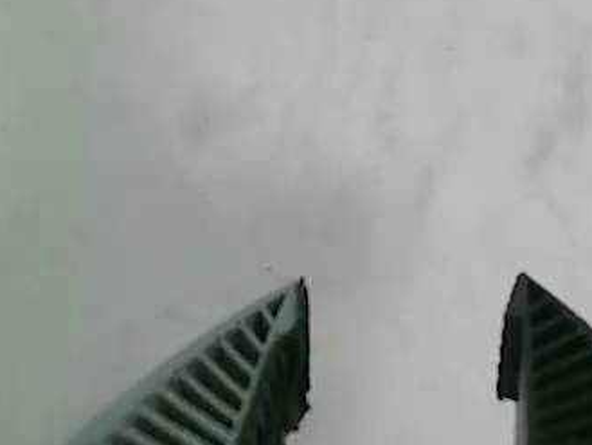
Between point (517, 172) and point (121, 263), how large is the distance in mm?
79

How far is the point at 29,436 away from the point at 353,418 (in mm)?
63

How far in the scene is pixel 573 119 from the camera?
5.92 inches

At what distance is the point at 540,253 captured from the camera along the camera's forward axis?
0.493 feet

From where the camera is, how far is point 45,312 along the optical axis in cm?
16.7

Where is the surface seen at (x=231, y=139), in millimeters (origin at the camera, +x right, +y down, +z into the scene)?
(-13, -16, 162)

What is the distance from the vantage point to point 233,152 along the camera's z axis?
0.162 metres

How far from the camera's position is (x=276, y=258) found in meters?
0.159

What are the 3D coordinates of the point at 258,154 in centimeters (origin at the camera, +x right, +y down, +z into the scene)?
(-0.7, -1.3, 16.1)

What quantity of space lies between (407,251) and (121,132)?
62mm

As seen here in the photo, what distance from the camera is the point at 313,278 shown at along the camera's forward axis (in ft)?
0.517

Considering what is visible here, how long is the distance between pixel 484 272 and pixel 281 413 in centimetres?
5.6

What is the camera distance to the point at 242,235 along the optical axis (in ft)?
0.527

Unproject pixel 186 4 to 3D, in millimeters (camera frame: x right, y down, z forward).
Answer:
(-23, -45, 166)

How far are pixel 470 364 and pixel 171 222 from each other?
6.3 centimetres

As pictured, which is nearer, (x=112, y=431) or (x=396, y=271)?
(x=112, y=431)

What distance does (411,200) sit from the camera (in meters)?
0.155

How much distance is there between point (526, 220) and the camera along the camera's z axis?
15.1cm

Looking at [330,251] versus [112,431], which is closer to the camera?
[112,431]

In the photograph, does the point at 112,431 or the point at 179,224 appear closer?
the point at 112,431

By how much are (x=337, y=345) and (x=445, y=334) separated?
0.80 inches
